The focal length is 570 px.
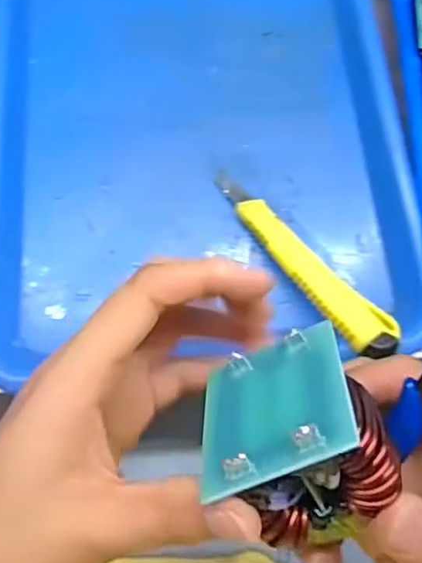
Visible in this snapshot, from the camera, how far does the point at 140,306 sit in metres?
0.190

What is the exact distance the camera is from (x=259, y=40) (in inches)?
14.64

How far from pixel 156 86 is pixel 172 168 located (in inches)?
2.38

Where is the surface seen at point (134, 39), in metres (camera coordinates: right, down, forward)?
(-0.052, -0.163, 0.365)

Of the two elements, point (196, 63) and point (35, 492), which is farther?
point (196, 63)

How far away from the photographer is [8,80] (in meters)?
0.333

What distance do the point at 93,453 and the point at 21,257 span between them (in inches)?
6.92

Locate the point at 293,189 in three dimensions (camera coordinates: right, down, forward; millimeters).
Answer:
(51, -57, 350)

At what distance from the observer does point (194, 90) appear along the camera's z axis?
363 millimetres

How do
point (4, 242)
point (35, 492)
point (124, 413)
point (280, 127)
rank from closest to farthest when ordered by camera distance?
point (35, 492) → point (124, 413) → point (4, 242) → point (280, 127)

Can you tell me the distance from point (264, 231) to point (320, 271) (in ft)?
0.126

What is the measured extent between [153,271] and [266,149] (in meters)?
0.192

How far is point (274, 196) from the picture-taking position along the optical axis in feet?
1.140

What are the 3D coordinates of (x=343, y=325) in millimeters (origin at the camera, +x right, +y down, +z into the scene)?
(67, 20, 303)

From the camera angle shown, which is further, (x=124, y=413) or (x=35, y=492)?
(x=124, y=413)

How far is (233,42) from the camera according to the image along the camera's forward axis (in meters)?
0.371

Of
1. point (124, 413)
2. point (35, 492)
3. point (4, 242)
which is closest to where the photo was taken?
point (35, 492)

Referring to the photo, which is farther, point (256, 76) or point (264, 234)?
point (256, 76)

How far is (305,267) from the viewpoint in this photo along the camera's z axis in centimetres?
31.7

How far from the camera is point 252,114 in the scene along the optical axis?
1.190 ft

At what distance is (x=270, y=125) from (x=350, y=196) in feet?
0.226

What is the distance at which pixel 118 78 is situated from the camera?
359mm

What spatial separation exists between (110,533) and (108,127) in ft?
0.792
